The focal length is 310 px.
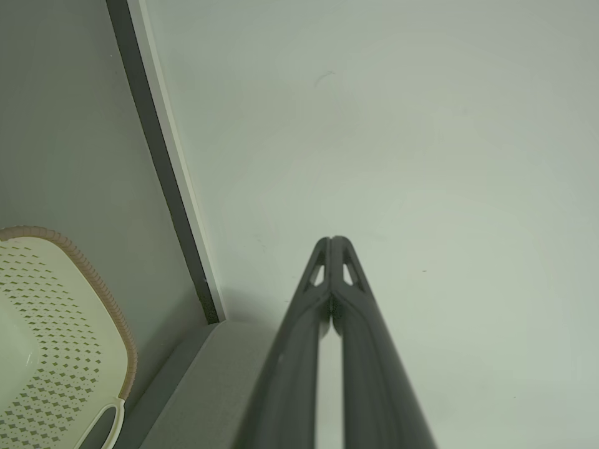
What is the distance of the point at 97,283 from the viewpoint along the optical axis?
0.395m

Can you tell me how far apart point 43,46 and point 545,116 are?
709 millimetres

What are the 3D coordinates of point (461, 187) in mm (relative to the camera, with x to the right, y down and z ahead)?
(265, -62, 475)

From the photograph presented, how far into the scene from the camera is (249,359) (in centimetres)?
62.7

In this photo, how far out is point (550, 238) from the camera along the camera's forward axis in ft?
1.530

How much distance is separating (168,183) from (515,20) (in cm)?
63.7

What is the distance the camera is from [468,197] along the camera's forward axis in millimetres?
479

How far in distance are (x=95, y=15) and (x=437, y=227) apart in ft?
2.146

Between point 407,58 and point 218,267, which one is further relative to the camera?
point 218,267

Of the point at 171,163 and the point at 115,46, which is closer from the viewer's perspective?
the point at 115,46

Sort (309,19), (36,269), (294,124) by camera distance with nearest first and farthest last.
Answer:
(36,269), (309,19), (294,124)

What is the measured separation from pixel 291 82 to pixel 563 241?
1.731ft

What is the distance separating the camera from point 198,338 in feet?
2.203

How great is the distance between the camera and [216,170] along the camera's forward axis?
622mm

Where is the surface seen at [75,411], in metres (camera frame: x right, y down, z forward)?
(-0.294, 0.245, 0.395)

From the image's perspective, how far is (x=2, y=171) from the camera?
1.339 feet

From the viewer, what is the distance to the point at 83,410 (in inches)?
15.58
